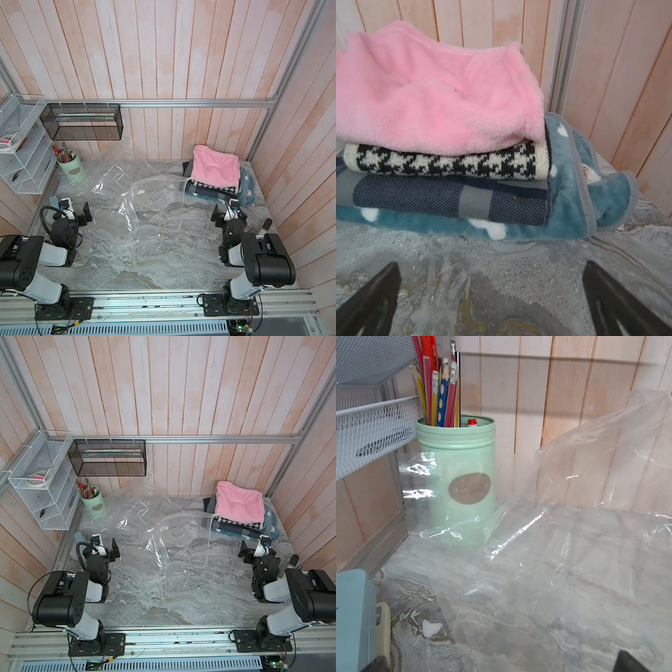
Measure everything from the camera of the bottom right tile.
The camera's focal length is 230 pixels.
Lateral shift needed to align the end effector with the mint pencil cup seen at <457, 474>, in cm? Roughly is fine. Write numbers in words.
=> left by six centimetres
If the end effector travels 50 centimetres straight along where it's pointed, does it stop short of the mint pencil cup seen at <457, 474>? Write 1 for yes and 0 for no.
=> 0
